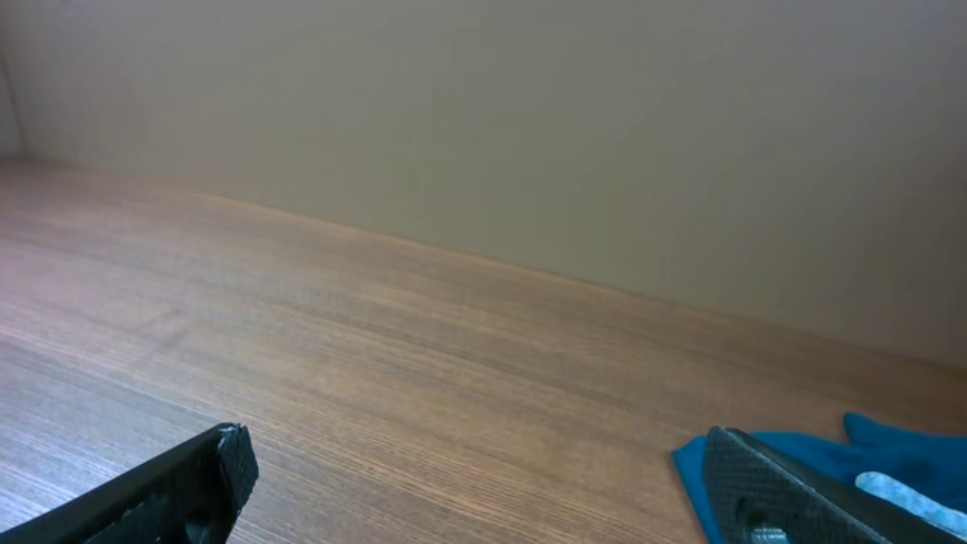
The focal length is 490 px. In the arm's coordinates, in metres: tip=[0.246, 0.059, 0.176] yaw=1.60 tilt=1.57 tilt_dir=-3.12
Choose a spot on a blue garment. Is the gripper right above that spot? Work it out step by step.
Blue garment: pixel (904, 454)
Spot straight below the gripper: below the image
Offset right in the image ≈ 0.345 m
Offset up in the image ≈ 0.207 m
Image right, in the arm's axes = (cos(yaw), sin(yaw)) = (cos(1.60), sin(1.60)) = (-0.029, 1.000)
Image up, in the arm's axes = (-sin(yaw), cos(yaw)) = (-1.000, -0.029)
Move = offset right × image right + offset up × image up = 0.345 × (-0.029, 1.000) + 0.207 × (-1.000, -0.029) = (-0.217, 0.339) m
Target = tip + move = (0.246, 0.059) + (-0.217, 0.339) = (0.029, 0.398) m
Length of the move = √((-0.217)² + 0.339²) = 0.403 m
Lined up (within 0.02 m)? 0.403 ≥ 0.02, so no
